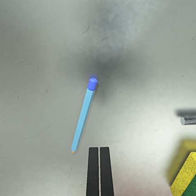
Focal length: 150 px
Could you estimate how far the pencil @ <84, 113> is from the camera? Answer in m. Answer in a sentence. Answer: The z-distance from the camera to the pencil @ <84, 113> is 0.137 m.
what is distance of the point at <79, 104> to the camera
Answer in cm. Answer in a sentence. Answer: The camera is separated from the point at <79, 104> by 14.1 cm.
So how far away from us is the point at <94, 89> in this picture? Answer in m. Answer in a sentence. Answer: Measured from the camera, the point at <94, 89> is 0.126 m away.
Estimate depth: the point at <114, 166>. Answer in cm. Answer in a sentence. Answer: Along the camera's viewing axis, the point at <114, 166> is 18.2 cm out.
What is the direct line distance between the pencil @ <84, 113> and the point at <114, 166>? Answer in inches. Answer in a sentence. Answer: The point at <114, 166> lies at a distance from the pencil @ <84, 113> of about 3.6 in.
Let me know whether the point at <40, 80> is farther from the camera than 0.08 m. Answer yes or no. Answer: Yes
